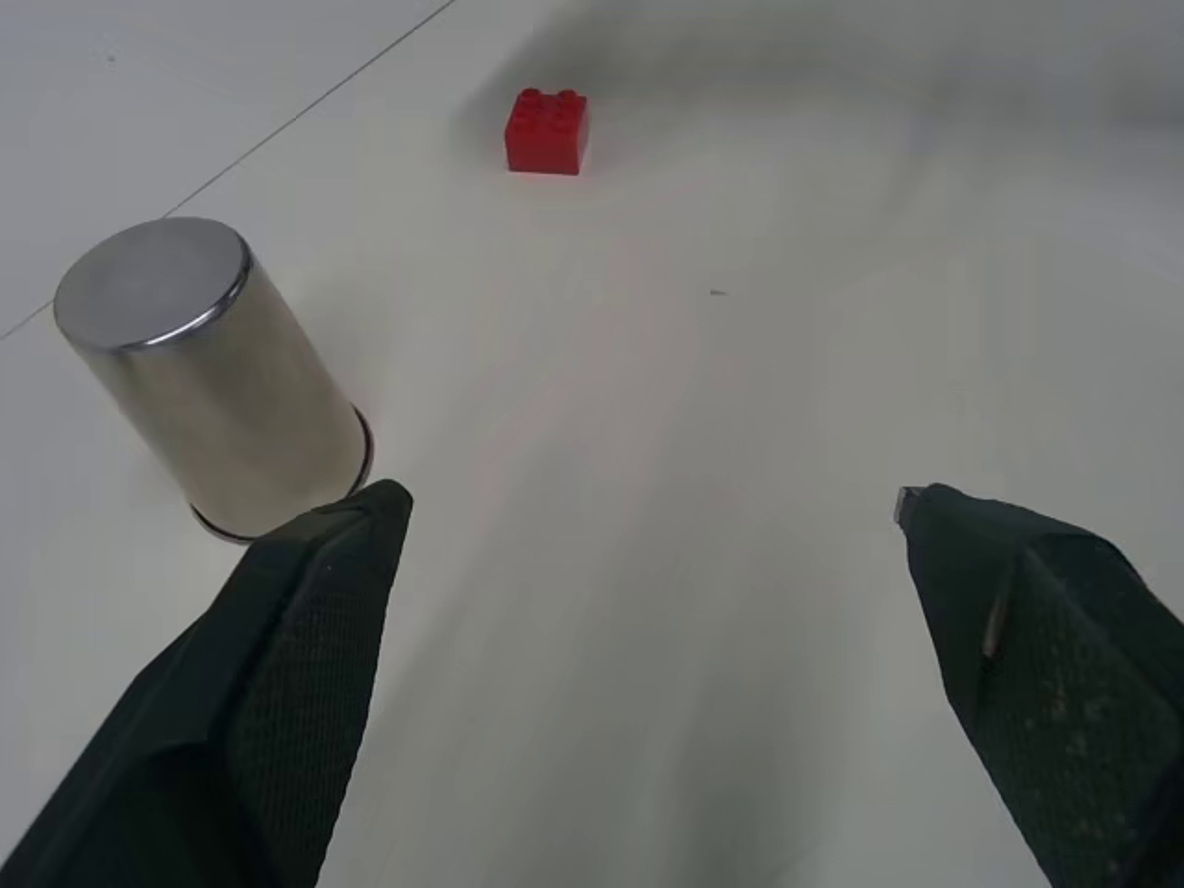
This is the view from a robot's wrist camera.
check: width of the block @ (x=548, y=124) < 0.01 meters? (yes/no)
No.
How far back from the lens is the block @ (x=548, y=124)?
27.9 centimeters, roughly.
